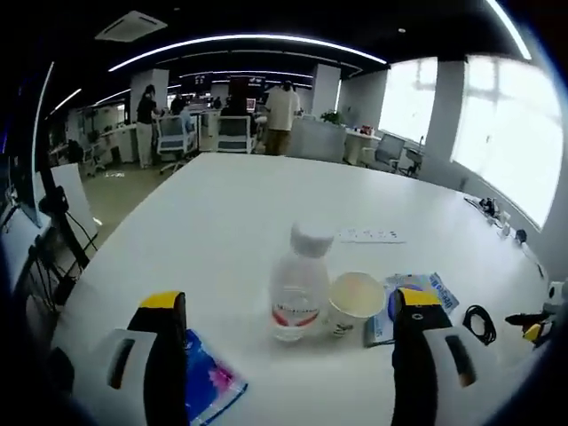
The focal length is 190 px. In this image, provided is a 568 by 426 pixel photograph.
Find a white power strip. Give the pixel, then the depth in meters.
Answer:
(370, 235), 0.432 meters

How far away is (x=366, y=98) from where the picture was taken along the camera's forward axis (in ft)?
14.37

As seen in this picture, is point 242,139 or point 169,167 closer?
point 242,139

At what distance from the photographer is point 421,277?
29.8 cm

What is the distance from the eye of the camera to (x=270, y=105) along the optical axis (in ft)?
7.68

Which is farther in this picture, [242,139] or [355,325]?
[242,139]

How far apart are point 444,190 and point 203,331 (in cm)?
140.2

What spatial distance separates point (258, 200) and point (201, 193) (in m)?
0.18

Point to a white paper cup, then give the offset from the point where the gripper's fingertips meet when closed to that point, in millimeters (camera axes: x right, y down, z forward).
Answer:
(356, 303), offset (77, 55, 61)

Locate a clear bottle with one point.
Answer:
(298, 281)

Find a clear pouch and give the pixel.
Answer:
[437, 286]

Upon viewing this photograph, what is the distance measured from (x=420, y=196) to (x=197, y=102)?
353.6cm

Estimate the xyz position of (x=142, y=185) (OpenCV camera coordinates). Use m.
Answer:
(-2.134, -0.367, 2.059)

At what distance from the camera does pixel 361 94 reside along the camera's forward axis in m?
4.61

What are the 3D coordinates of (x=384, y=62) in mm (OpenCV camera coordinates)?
(2232, -3510, 2972)

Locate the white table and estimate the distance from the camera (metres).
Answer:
(222,213), 0.438 metres

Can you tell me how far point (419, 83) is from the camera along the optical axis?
231.0cm

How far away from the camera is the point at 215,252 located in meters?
0.33

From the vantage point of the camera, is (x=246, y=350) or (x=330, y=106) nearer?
(x=246, y=350)

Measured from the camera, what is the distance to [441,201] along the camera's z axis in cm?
74.9

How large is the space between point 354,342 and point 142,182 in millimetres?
3066

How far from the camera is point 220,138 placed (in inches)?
87.39
